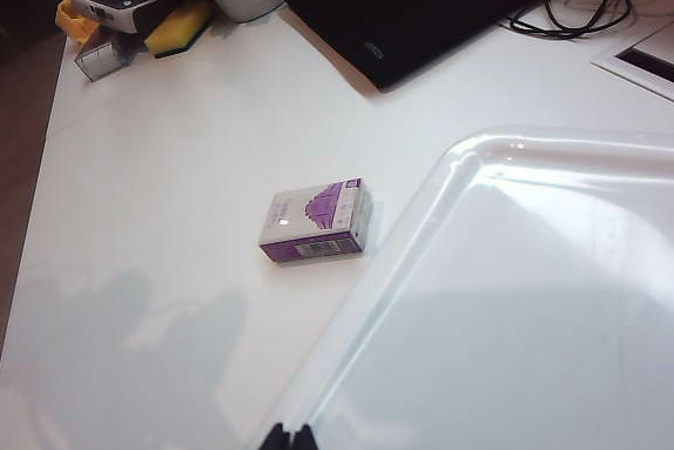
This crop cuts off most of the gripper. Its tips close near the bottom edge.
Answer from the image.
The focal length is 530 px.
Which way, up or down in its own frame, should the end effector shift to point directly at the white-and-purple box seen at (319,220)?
down
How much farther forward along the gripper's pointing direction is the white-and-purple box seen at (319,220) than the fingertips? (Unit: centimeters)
26.8
